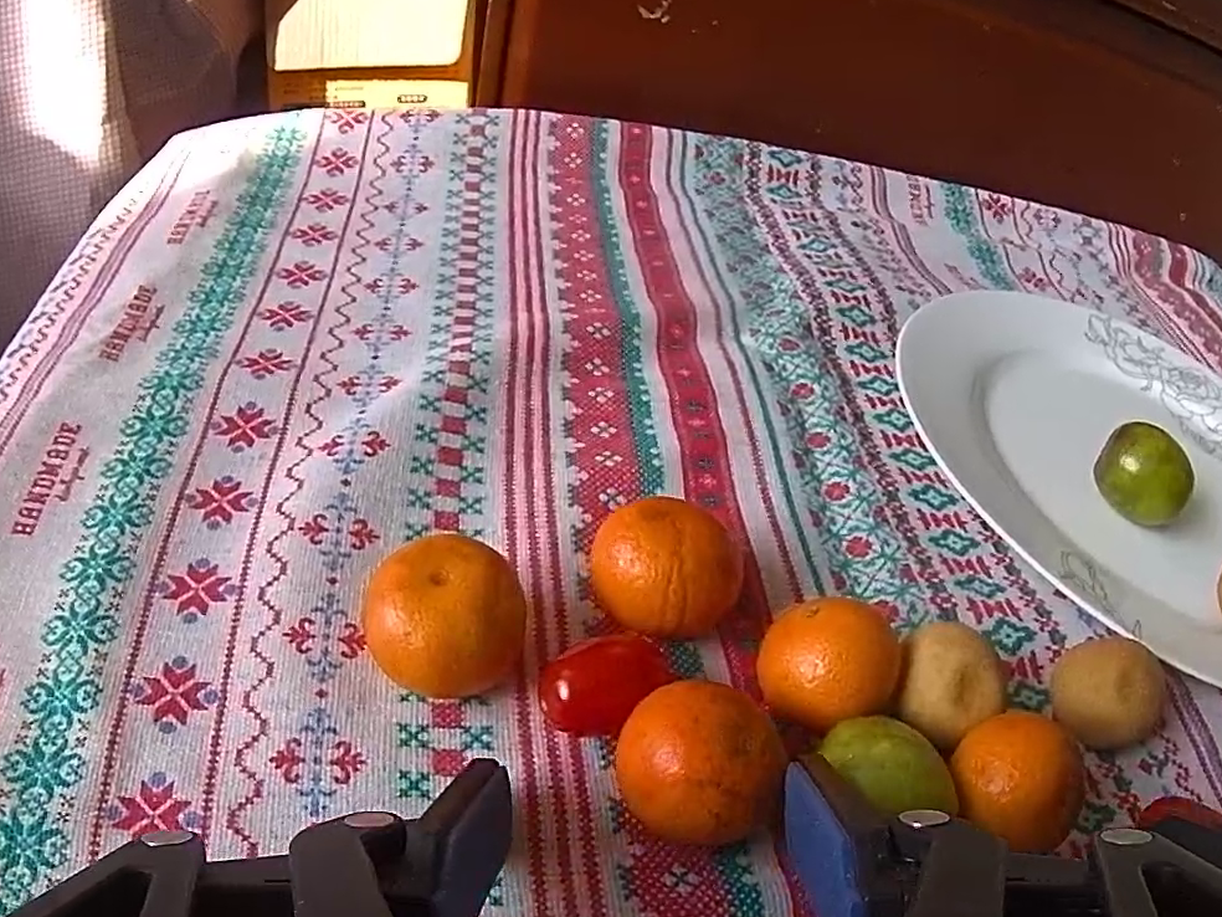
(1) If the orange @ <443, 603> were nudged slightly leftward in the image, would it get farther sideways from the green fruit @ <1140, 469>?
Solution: yes
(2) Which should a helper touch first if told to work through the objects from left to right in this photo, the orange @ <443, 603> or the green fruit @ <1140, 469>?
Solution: the orange
